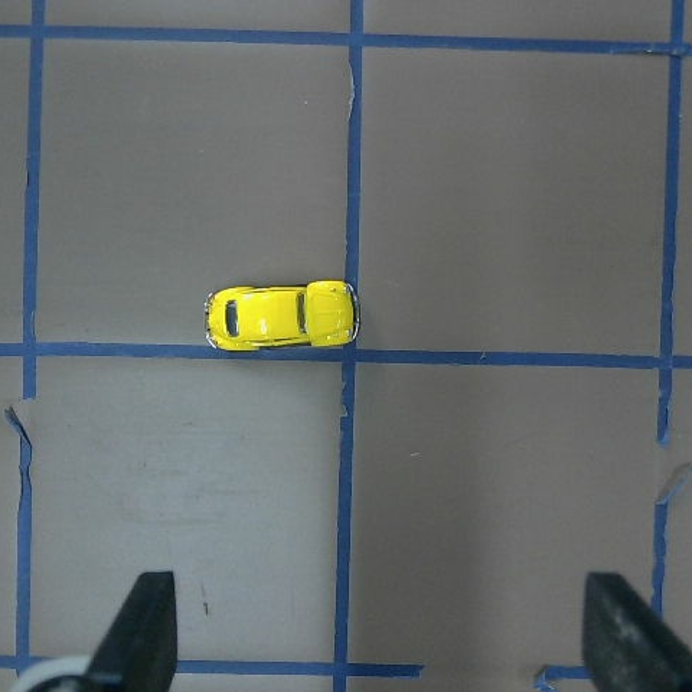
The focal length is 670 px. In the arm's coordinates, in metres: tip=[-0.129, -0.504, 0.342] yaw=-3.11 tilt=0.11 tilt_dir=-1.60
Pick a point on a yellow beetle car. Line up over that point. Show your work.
Yellow beetle car: at (250, 317)
Spot straight below the gripper: (336, 423)
Gap right in the picture ~ -0.061 m
Gap up in the picture ~ 0.080 m
Picture right, in the arm's axes = (cos(yaw), sin(yaw)) = (cos(-3.11), sin(-3.11)) = (-1.000, -0.032)
Picture up, in the arm's axes = (-sin(yaw), cos(yaw)) = (0.032, -1.000)
Move = gap right * picture right + gap up * picture up = -0.061 * (-1.000, -0.032) + 0.080 * (0.032, -1.000) = (0.064, -0.078) m
Target = tip + move = (-0.129, -0.504) + (0.064, -0.078) = (-0.065, -0.582) m
Length of the move = sqrt(0.064**2 + (-0.078)**2) = 0.101 m
Lined up already (within 0.02 m)? 0.101 >= 0.02, so no
